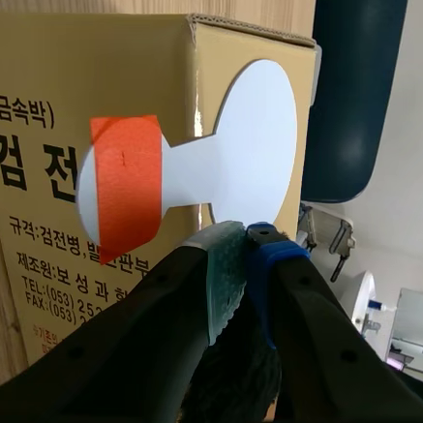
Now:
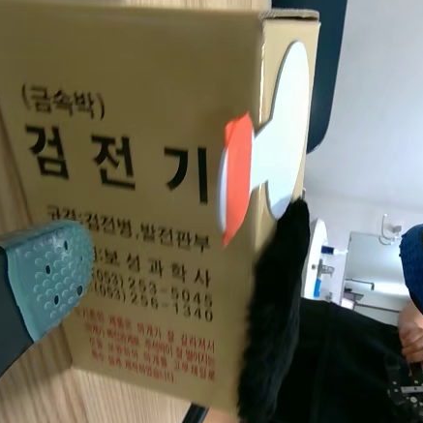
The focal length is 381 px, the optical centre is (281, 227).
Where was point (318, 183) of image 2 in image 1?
[367, 234]
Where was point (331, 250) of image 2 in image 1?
[379, 305]
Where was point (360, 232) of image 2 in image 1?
[411, 290]
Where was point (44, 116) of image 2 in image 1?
[5, 124]
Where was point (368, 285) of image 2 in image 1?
[419, 347]
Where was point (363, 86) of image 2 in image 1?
[419, 140]
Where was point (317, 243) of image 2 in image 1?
[364, 296]
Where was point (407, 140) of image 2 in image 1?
out of view
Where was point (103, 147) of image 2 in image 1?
[53, 158]
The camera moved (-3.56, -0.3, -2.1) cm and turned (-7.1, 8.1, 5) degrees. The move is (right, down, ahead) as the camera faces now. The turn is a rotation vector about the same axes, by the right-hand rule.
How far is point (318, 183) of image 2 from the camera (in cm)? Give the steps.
Same point in image 1: (367, 234)
Lens distortion: small
Without the rotation = (367, 234) rotated by (7.1, -8.1, -5) degrees = (310, 182)
Shift in x = 310 − 318 = -8 px, too small to triangulate
Estimated depth ≈ 253.1 cm
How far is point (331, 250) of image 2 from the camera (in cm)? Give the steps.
Same point in image 1: (379, 305)
Lens distortion: small
Without the rotation = (379, 305) rotated by (7.1, -8.1, -5) degrees = (326, 249)
Shift in x = 326 − 331 = -5 px, too small to triangulate
Estimated depth ≈ 256.6 cm
